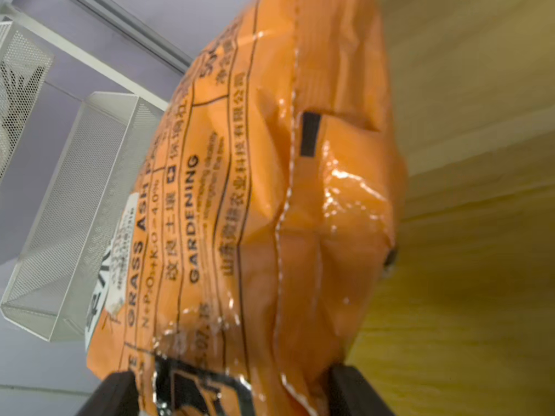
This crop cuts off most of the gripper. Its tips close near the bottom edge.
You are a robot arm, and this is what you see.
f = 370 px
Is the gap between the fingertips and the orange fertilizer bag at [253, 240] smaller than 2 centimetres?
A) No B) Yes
A
